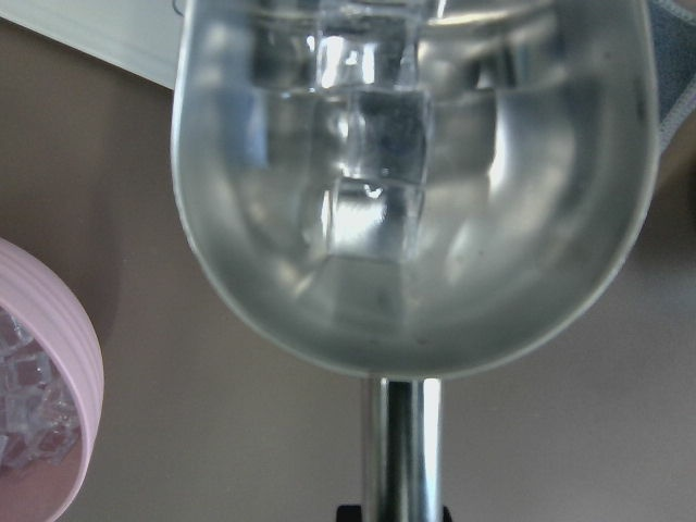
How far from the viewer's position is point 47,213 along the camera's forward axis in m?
0.308

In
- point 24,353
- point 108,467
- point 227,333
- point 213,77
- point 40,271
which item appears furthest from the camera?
point 108,467

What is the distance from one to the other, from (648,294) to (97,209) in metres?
0.369

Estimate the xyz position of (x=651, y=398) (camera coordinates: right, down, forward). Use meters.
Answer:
(0.231, 0.106, 0.383)

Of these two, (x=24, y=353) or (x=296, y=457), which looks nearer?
(x=24, y=353)

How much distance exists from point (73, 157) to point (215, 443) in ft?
0.738

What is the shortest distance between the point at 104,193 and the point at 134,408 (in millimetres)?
160

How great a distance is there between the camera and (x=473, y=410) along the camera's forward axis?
1.244ft

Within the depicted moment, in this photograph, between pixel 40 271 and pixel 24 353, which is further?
pixel 24 353

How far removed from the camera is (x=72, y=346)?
9.86 inches

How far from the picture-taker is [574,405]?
0.382 meters

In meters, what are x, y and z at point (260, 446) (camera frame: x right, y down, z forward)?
(-0.068, 0.143, 0.383)

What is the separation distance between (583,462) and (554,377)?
9.2cm

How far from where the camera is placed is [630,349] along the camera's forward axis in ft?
1.200

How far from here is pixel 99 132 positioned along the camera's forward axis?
29.1cm

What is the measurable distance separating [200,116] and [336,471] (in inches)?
11.75

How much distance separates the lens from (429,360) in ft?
0.693

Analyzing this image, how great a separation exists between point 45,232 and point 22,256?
55 millimetres

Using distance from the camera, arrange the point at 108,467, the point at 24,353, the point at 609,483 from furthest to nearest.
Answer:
the point at 609,483 → the point at 108,467 → the point at 24,353

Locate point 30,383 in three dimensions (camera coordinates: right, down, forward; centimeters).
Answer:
(-18.6, 7.3, 29.3)

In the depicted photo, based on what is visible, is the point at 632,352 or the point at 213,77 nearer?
the point at 213,77

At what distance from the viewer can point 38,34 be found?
0.885ft

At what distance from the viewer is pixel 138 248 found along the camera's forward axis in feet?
1.046
